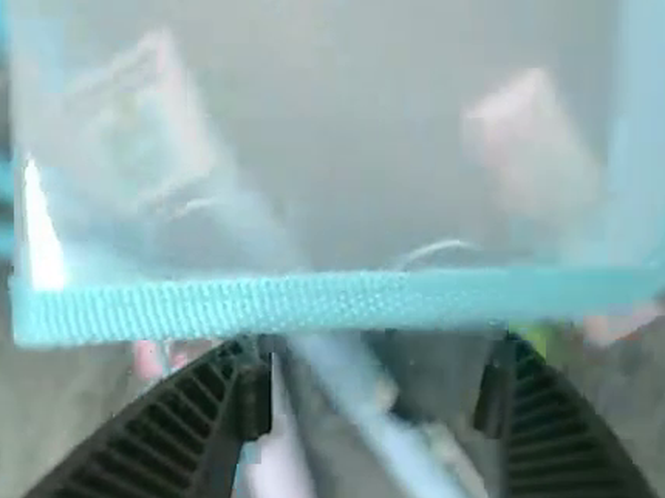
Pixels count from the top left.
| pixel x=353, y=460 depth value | 0.169 metres |
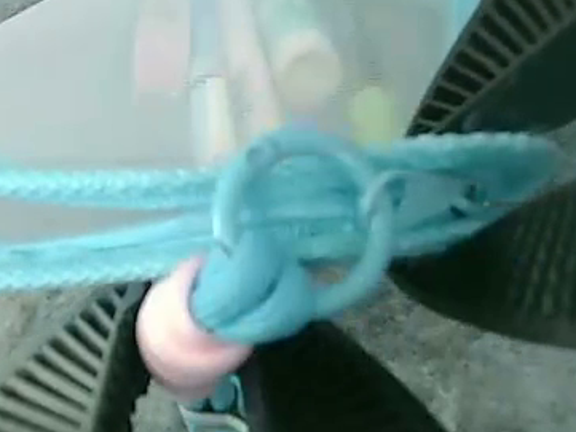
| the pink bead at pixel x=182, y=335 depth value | 0.099 metres |
